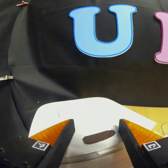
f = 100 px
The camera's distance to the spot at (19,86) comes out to 58 centimeters.
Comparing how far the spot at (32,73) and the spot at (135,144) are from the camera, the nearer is the spot at (135,144).
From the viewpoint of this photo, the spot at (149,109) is 49 centimeters away.
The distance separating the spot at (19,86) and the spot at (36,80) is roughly 14 centimeters.
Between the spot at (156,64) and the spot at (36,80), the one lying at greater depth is the spot at (36,80).
